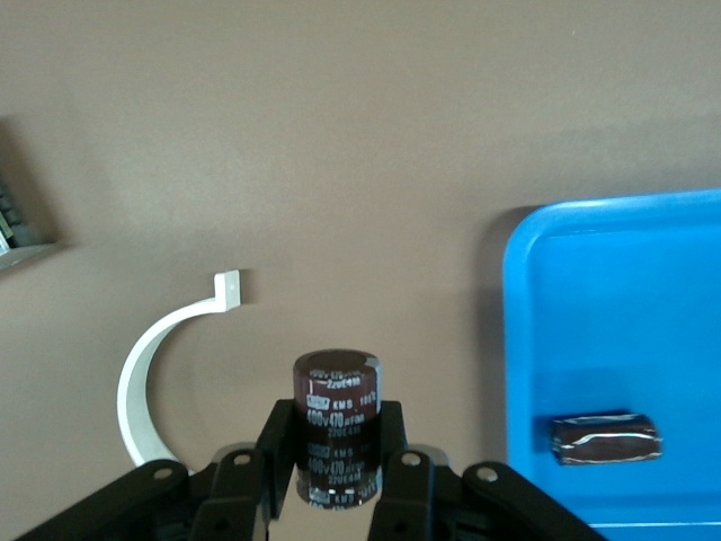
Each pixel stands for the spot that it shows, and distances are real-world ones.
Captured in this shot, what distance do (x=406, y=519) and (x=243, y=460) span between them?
51 millimetres

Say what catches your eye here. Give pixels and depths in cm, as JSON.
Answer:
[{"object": "dark brown capacitor", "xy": [337, 408], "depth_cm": 13.4}, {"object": "white curved bracket", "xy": [133, 389], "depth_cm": 30.8}]

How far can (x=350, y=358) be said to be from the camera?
0.148 m

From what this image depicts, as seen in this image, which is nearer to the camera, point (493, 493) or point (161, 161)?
point (493, 493)

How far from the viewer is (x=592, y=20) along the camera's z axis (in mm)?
262

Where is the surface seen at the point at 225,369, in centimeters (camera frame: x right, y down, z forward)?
(-10.1, 6.9, 31.9)

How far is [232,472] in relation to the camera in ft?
0.365

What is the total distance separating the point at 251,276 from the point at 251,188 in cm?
6.0

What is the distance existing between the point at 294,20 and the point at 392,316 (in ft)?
0.661

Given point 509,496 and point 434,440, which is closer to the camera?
point 509,496

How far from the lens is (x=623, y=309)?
0.950ft

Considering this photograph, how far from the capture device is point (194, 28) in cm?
27.9

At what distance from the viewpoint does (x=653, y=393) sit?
299mm

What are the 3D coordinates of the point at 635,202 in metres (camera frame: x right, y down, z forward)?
(0.155, -0.042, 0.248)

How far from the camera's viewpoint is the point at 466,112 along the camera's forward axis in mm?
276

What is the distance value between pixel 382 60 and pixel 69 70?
209 millimetres

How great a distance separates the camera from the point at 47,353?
0.327 metres

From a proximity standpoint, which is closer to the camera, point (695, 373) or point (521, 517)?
point (521, 517)
